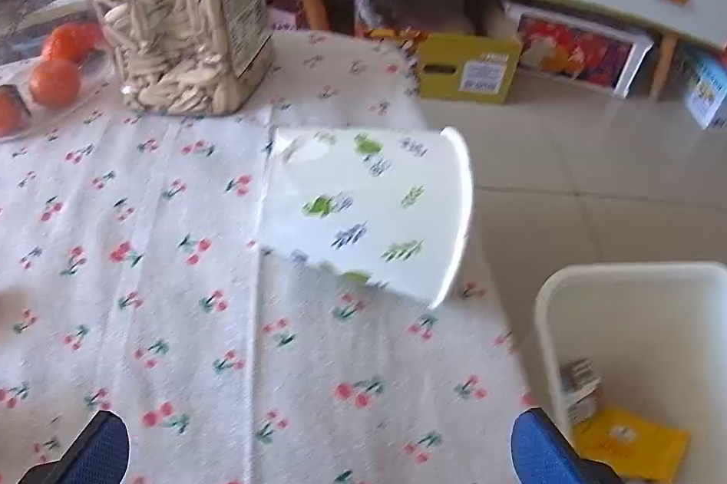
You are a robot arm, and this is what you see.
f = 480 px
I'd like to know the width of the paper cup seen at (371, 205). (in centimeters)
It's about 8.1cm across.

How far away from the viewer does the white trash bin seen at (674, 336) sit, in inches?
The depth is 13.2in.

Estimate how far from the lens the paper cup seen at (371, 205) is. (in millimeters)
About 180mm from the camera.

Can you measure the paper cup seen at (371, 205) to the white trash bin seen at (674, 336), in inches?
~13.5in

